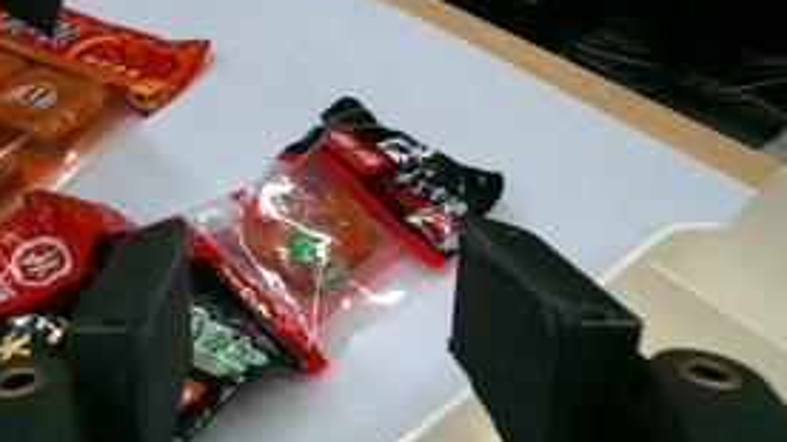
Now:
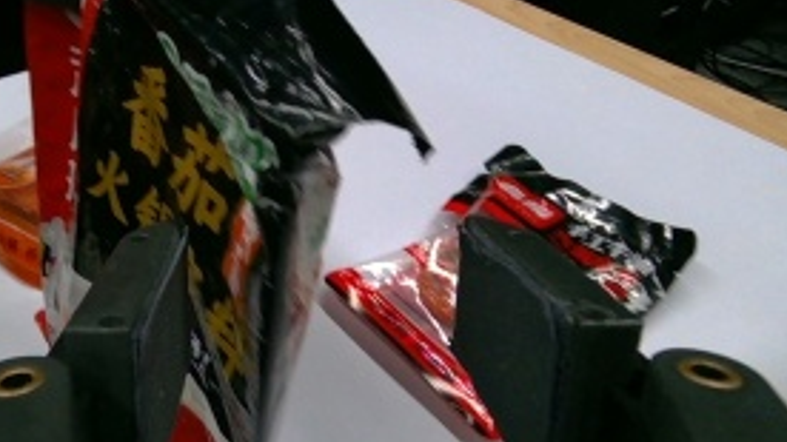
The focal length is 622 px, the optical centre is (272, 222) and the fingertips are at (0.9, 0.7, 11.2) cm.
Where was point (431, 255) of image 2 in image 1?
[260, 200]
